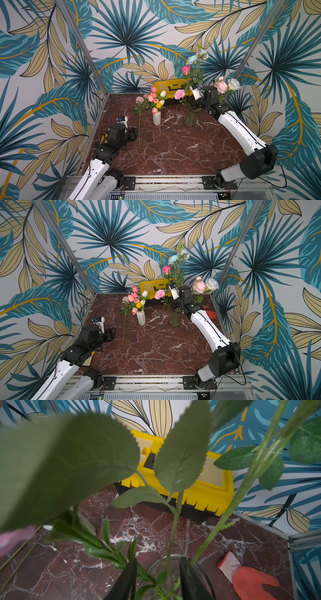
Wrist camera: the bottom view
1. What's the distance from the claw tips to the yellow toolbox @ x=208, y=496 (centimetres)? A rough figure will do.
23 cm
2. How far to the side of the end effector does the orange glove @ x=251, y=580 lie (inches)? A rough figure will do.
11 in to the right
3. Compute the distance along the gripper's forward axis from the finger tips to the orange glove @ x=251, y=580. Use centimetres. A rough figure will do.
14 cm
